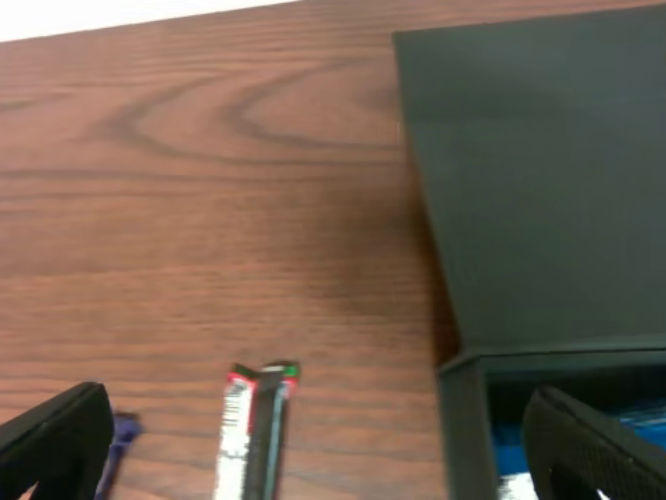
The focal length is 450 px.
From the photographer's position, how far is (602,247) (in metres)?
0.273

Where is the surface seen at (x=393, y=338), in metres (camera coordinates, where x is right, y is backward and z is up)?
(0.035, -0.263, -0.051)

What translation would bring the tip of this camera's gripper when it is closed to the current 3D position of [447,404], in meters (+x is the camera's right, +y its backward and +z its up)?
(0.067, -0.150, -0.049)

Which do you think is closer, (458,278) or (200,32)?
(458,278)

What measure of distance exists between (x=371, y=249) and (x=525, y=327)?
0.324ft

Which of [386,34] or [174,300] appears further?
[386,34]

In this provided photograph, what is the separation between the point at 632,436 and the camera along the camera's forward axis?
0.237 ft

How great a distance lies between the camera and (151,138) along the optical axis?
0.318 meters

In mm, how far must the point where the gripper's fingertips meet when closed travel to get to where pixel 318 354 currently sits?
169

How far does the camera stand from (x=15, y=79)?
34.5 centimetres

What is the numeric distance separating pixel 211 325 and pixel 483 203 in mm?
184

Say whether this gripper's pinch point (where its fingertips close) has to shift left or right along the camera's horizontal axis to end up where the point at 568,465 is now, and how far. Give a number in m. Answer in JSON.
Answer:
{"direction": "right", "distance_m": 0.047}

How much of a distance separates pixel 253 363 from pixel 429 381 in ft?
0.332

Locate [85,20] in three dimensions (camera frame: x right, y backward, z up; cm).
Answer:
(-20.3, -35.8, 18.8)

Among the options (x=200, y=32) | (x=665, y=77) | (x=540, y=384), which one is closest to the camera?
(x=540, y=384)

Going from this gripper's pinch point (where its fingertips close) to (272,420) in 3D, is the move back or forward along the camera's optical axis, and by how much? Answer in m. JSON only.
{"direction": "forward", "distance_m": 0.139}

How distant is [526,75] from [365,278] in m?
0.182

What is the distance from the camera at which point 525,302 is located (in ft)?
0.870

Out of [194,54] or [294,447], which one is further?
[194,54]

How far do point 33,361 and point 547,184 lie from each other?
13.35 inches

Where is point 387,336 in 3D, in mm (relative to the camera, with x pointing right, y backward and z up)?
(31, -263, -50)

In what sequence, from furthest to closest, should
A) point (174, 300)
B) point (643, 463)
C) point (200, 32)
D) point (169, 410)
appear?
point (200, 32) > point (174, 300) > point (169, 410) > point (643, 463)

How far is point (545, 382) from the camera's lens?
0.235 m

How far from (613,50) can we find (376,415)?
11.53 inches

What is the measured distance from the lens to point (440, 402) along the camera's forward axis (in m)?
0.249

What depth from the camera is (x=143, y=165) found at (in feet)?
1.019

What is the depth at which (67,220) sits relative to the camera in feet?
0.986
